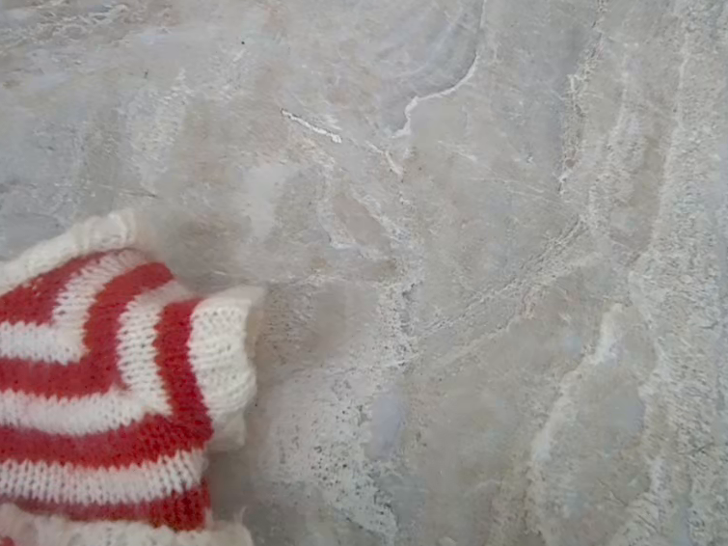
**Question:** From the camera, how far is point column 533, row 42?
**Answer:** 308 millimetres

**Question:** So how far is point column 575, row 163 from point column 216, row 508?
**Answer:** 180 millimetres

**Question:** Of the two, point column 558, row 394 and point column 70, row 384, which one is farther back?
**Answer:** Point column 558, row 394

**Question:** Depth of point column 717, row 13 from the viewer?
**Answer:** 344 millimetres

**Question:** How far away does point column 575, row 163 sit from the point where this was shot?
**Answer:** 261 millimetres

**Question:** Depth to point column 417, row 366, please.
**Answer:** 201 millimetres

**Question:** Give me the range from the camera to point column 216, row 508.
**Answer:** 175 millimetres

